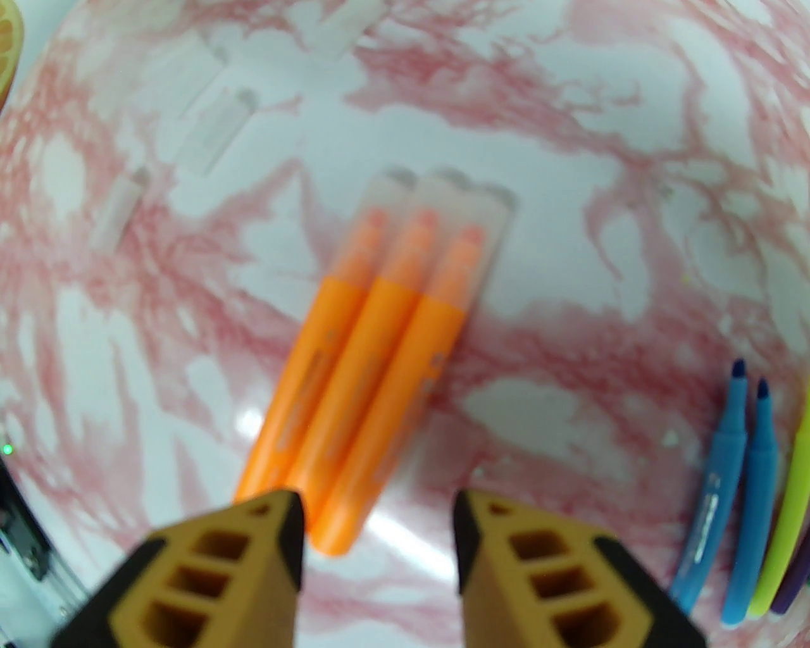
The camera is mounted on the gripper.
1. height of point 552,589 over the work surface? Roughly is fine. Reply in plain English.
It's 3 inches up.
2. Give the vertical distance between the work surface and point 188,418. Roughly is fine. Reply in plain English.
Its height is 0 inches.
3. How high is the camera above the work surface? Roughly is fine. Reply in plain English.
It's 5 inches up.
